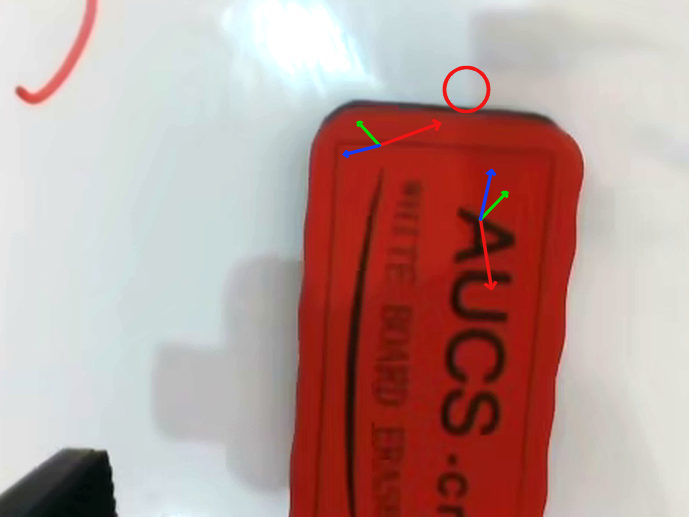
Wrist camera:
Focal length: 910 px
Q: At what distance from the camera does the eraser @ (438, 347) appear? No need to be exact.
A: approx. 188 mm
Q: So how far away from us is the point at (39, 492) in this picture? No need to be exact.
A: approx. 102 mm
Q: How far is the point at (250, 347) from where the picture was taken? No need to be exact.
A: approx. 213 mm
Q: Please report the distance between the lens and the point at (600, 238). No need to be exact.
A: approx. 204 mm
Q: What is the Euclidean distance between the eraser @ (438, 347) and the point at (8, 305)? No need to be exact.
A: approx. 101 mm
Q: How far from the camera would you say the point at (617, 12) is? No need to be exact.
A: approx. 194 mm
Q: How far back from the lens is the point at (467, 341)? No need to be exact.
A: approx. 187 mm
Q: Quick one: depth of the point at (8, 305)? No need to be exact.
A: approx. 215 mm
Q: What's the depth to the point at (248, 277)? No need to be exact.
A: approx. 210 mm
